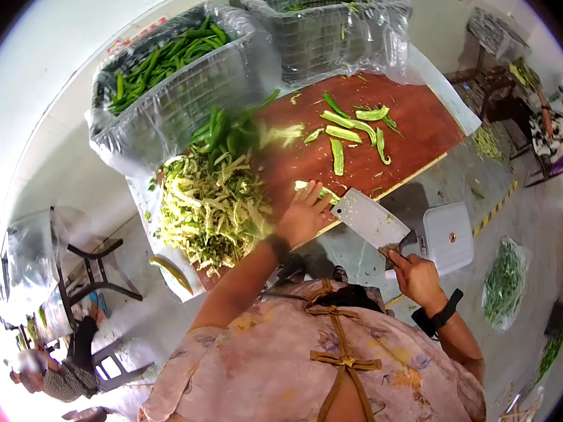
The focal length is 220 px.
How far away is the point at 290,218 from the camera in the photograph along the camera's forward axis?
0.466 meters

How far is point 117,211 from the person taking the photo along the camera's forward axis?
4.284ft

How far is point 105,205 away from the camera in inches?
51.90

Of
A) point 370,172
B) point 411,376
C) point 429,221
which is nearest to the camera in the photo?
point 411,376

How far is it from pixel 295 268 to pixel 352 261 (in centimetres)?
83.4

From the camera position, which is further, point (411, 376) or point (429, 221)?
point (429, 221)

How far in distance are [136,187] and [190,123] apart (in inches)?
11.29

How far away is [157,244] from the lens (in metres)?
0.547

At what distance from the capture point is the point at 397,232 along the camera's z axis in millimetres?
429

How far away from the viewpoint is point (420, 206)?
118.7cm

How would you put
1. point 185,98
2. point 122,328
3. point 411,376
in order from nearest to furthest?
point 411,376 < point 185,98 < point 122,328

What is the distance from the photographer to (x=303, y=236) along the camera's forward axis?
17.99 inches

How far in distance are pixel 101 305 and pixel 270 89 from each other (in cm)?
175.7

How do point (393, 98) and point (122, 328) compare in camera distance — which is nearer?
point (393, 98)

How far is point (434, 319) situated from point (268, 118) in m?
0.628

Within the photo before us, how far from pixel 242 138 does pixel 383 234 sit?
43.0 centimetres

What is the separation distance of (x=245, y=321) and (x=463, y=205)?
103.8cm

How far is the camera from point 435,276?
32.4 cm

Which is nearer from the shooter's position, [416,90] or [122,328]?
[416,90]

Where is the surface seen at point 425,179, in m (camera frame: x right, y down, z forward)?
(1.002, -0.231, 1.253)

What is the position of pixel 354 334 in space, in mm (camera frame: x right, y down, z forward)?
(94, 156, 232)

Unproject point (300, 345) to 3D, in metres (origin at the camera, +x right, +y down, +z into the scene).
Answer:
(0.020, 0.141, 0.194)

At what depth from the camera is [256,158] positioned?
565 mm
